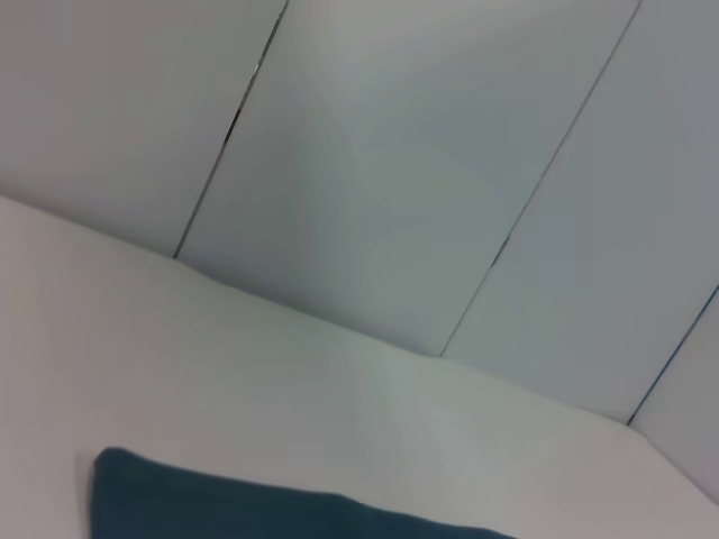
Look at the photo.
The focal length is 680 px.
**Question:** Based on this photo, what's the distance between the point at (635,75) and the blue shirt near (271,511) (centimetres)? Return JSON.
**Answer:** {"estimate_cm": 74.1}

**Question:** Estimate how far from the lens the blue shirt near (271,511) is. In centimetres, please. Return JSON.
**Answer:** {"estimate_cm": 45.6}

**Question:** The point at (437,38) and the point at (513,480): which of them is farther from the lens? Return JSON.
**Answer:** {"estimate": "point at (437,38)"}

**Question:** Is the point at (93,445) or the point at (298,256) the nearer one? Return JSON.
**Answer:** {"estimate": "point at (93,445)"}

